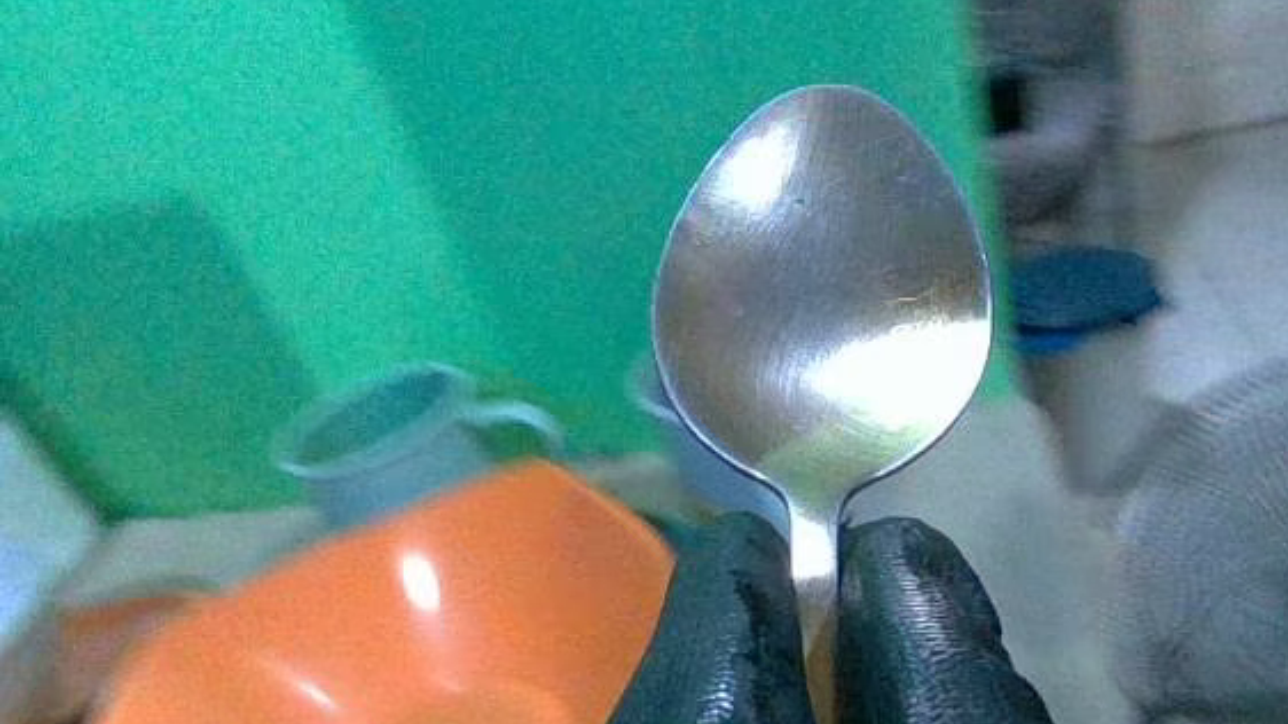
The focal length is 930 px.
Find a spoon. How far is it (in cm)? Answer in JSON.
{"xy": [821, 308], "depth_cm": 11.9}
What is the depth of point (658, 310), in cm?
12.2
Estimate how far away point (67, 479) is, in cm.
53.9
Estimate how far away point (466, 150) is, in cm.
37.8
